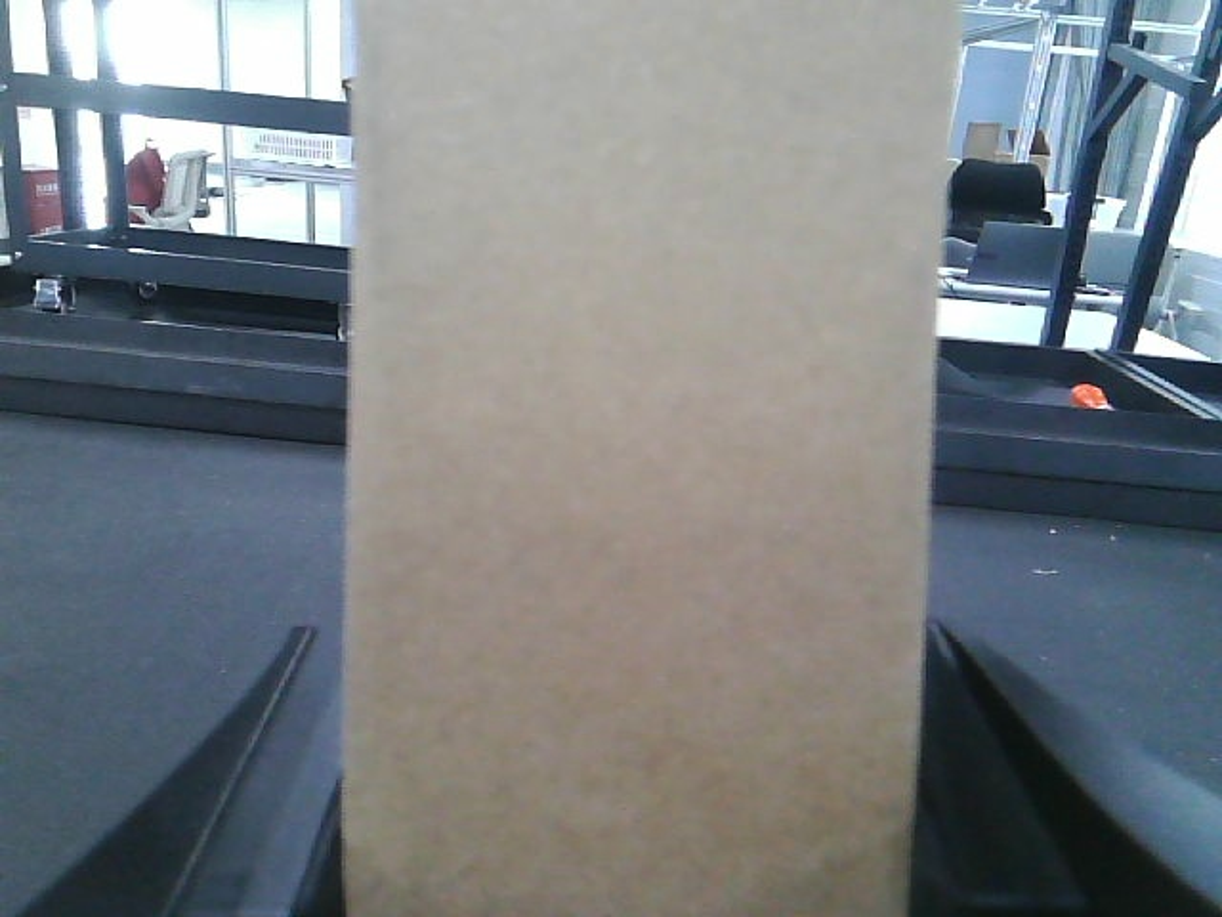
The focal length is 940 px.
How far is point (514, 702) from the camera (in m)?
0.087
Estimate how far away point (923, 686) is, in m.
0.098
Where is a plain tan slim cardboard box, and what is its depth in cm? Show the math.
Position in the image: (650, 383)
Opposite edges: (349, 452), (931, 463)
Size in the image = sqrt((931 - 349)^2 + (463 - 452)^2) = 582 px
Physical size ≈ 5.4 cm
Depth = focal length * physical size / size in the image = 940 * 5.4 / 582 = 8.7 cm
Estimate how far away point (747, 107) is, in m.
0.084
